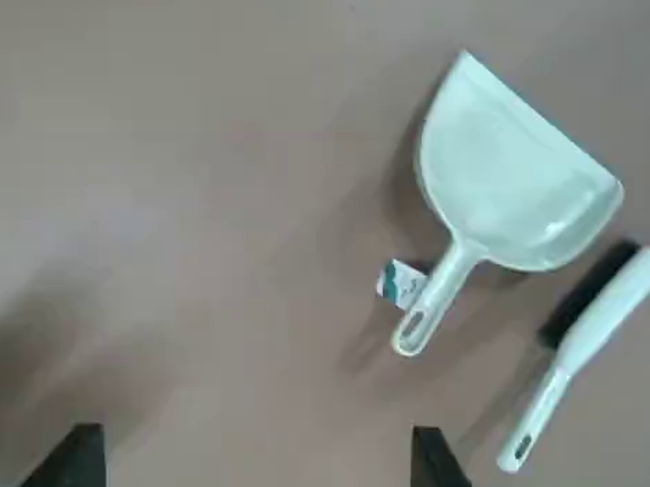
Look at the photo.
To be in line with the handle at (414, 333), the fingertips should slide 12.1 centimeters right.
For the fingertips to be even with the handle at (414, 333), the arm must advance 36.2 centimeters.
